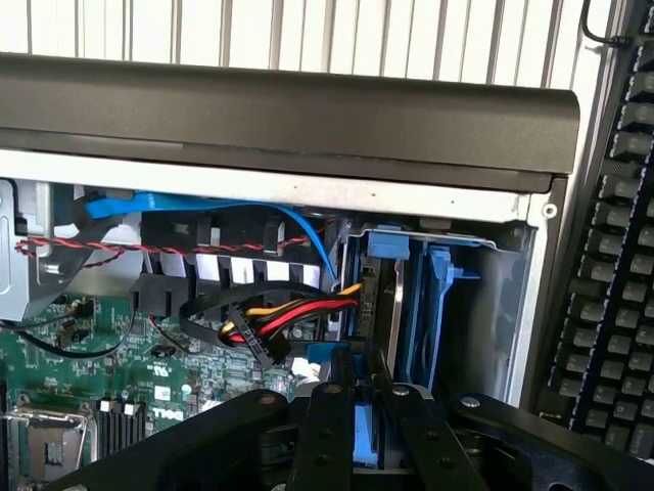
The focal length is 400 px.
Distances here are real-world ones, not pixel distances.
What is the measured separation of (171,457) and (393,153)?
4.36 inches

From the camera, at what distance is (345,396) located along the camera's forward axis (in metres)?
0.102

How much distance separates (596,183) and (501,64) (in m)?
0.111

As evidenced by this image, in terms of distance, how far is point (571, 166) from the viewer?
135 millimetres

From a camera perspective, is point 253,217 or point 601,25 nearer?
point 253,217

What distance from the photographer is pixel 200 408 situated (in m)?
0.333

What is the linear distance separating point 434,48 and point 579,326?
9.02 inches

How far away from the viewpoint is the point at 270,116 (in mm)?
143

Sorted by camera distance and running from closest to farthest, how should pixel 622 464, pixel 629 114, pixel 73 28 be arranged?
pixel 622 464 → pixel 629 114 → pixel 73 28

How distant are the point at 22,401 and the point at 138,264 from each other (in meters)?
0.164

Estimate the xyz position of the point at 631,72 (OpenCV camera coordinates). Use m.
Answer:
(0.203, -0.119, 0.266)

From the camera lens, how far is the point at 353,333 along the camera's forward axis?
0.171 meters

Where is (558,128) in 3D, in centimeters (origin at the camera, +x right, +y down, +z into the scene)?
(7.9, -4.1, 13.5)

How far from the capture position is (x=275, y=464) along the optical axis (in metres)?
0.097

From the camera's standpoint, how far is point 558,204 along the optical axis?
14.0 cm

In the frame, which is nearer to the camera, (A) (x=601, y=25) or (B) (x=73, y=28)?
(A) (x=601, y=25)

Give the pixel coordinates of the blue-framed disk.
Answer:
[364,436]

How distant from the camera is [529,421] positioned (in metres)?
0.095
